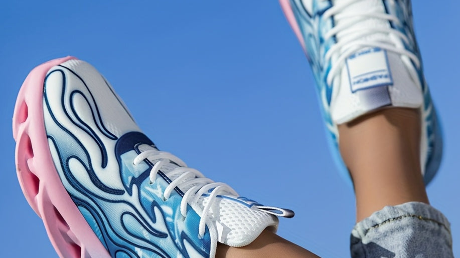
The breadth of the white label tag at pixel (368, 69) is about 3.5 centimetres.
Of the gradient blue upper at pixel (142, 233) and the white label tag at pixel (368, 69), nearest the camera position is the gradient blue upper.
The actual distance between the white label tag at pixel (368, 69) and the gradient blue upper at pixel (142, 233) is close to 26.5 centimetres.
